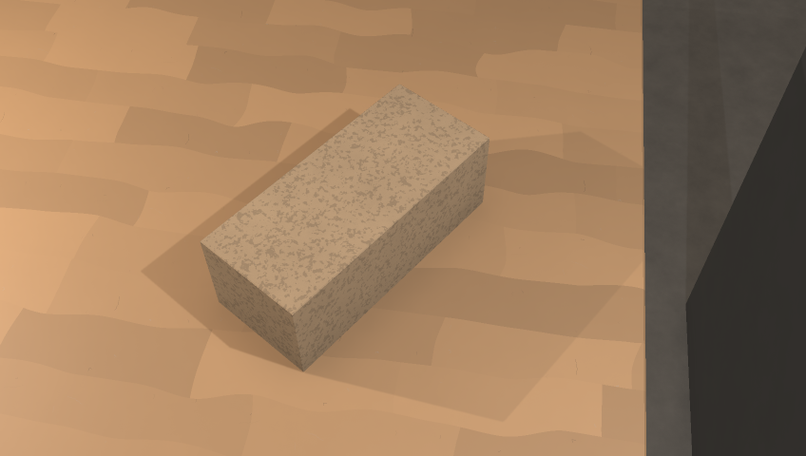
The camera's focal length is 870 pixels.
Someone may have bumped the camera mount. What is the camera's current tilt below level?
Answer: ~52 degrees
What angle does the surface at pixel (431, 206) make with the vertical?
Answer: ~0 degrees
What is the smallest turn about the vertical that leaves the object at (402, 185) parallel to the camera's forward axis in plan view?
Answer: ~41 degrees
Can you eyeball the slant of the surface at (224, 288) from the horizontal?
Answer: ~90 degrees
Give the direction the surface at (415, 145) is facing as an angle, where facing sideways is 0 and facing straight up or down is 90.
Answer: ~90 degrees
